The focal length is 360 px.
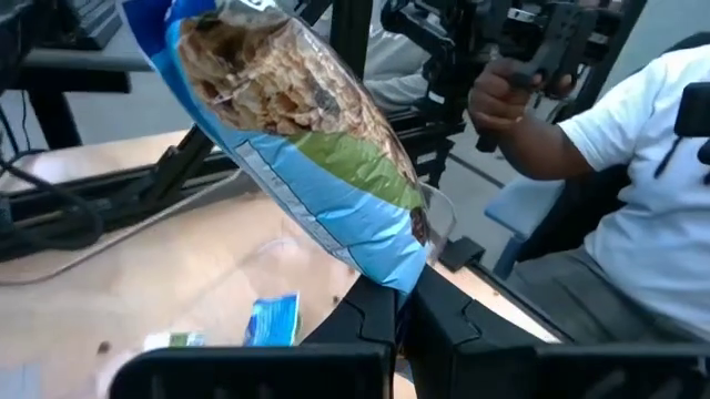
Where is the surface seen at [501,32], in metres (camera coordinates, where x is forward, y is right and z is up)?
(0.377, 0.152, 0.180)

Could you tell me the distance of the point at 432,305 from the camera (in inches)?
2.89

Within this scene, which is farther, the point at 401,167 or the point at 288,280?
the point at 288,280

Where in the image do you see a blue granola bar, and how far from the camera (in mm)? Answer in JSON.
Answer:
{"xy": [301, 145], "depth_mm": 76}

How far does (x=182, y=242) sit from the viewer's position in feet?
1.161

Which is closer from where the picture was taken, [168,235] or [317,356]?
[317,356]

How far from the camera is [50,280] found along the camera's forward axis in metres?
0.299

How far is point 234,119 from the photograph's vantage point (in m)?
0.074

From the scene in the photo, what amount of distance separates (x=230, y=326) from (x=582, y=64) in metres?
0.480

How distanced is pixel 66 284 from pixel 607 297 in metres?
0.807

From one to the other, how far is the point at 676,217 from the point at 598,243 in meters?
0.160

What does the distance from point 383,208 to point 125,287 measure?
30.8cm

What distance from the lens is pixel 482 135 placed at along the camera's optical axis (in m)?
0.509

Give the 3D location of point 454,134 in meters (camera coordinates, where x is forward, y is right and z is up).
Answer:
(0.639, 0.172, 0.122)

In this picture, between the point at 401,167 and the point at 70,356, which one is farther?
the point at 70,356

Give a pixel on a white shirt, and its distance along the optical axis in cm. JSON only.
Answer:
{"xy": [655, 188], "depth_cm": 61.7}

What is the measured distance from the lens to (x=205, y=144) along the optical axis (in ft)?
1.285

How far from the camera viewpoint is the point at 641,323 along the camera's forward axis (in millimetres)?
624

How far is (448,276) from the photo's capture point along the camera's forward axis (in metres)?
0.363
